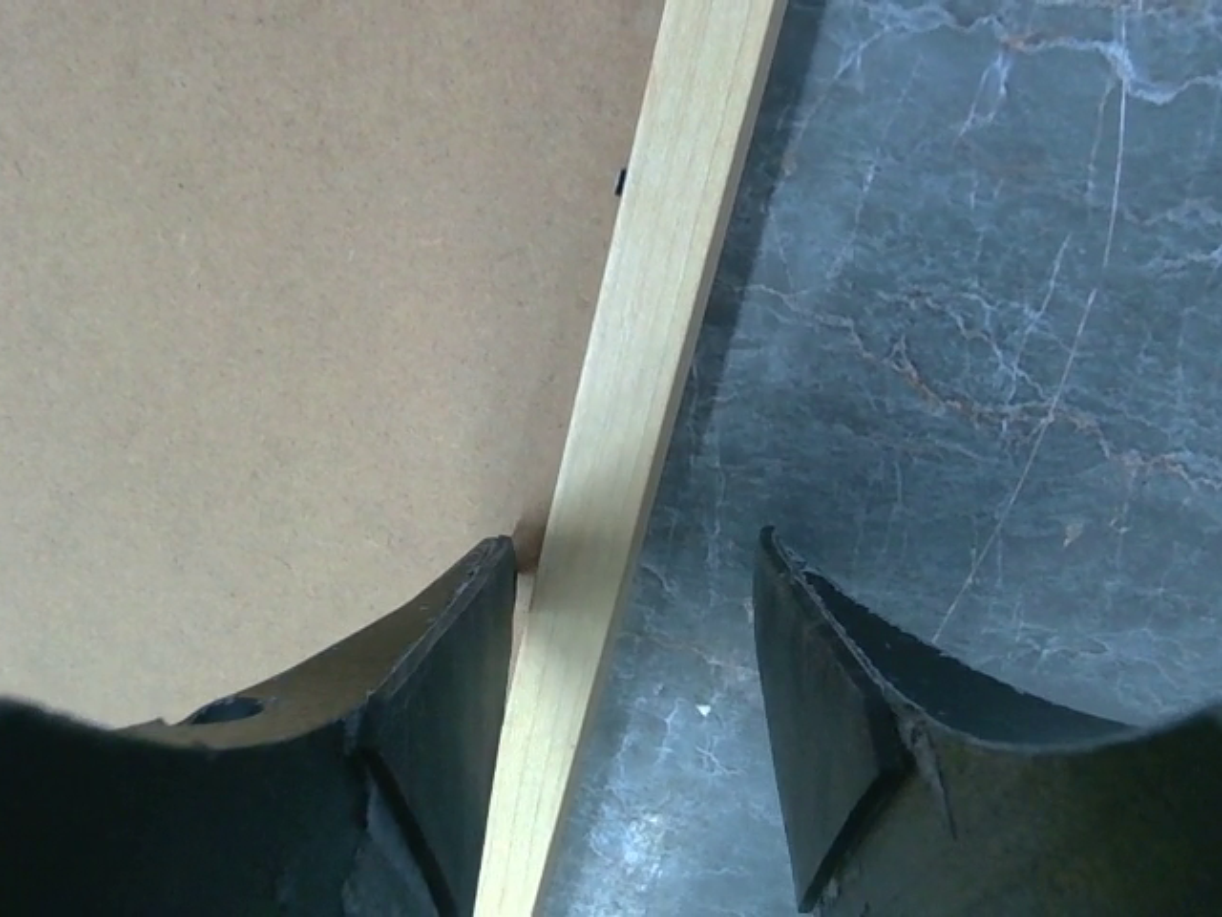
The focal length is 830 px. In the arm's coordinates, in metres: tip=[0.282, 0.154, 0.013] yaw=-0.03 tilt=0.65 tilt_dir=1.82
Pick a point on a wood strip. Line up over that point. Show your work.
Wood strip: at (604, 476)
Where the gripper would land: (634, 554)
Offset right in the image ≈ -0.004 m
Offset up in the image ≈ 0.016 m
Image right, in the arm's axes = (cos(yaw), sin(yaw)) = (cos(-0.03), sin(-0.03)) = (1.000, -0.030)
Image up, in the arm's axes = (-sin(yaw), cos(yaw)) = (0.030, 1.000)
Move = offset right × image right + offset up × image up = -0.004 × (1.000, -0.030) + 0.016 × (0.030, 1.000) = (-0.004, 0.016) m
Goal = tip + move = (0.282, 0.154) + (-0.004, 0.016) = (0.278, 0.170) m
Distance to move = √((-0.004)² + 0.016²) = 0.016 m
Lined up before the move (within 0.02 m)? 0.016 < 0.02, so yes
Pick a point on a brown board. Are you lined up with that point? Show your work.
Brown board: at (228, 220)
Where the gripper would land: (634, 554)
Offset right in the image ≈ -0.076 m
Offset up in the image ≈ 0.059 m
Image right, in the arm's axes = (cos(yaw), sin(yaw)) = (cos(-0.03), sin(-0.03)) = (1.000, -0.030)
Image up, in the arm's axes = (-sin(yaw), cos(yaw)) = (0.030, 1.000)
Move = offset right × image right + offset up × image up = -0.076 × (1.000, -0.030) + 0.059 × (0.030, 1.000) = (-0.074, 0.061) m
Goal = tip + move = (0.282, 0.154) + (-0.074, 0.061) = (0.208, 0.215) m
Distance to move = √((-0.074)² + 0.061²) = 0.096 m
Lined up (within 0.02 m)? 0.096 ≥ 0.02, so no
